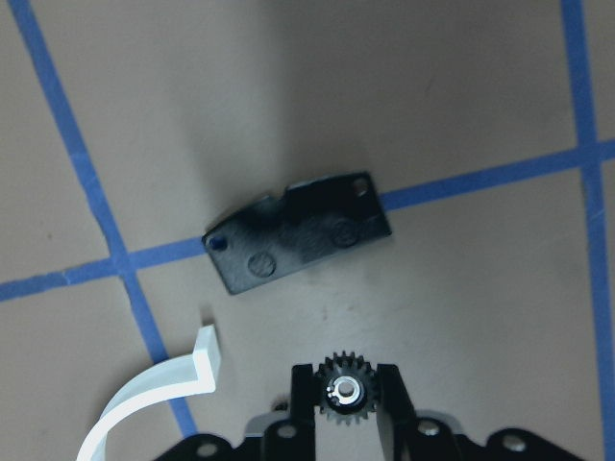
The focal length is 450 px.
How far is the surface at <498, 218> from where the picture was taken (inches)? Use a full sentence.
The z-distance from the camera to the surface at <498, 218> is 8.9 inches.
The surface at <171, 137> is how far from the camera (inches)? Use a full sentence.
The camera sees the surface at <171, 137> at a depth of 8.3 inches.
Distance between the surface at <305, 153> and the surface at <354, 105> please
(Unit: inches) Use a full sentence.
The estimated distance from the surface at <354, 105> to the surface at <305, 153> is 1.3 inches.
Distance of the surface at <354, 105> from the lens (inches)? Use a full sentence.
The image puts the surface at <354, 105> at a depth of 8.2 inches.
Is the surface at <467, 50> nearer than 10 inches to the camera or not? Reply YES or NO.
YES
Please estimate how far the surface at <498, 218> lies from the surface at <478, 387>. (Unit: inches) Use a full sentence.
The distance of the surface at <498, 218> from the surface at <478, 387> is about 3.9 inches.
